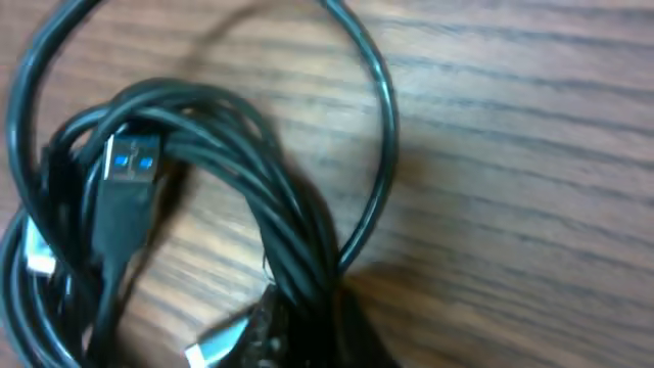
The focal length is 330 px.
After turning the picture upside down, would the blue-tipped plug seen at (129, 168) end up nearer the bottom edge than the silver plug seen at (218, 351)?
yes
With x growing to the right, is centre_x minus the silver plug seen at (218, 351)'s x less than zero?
no
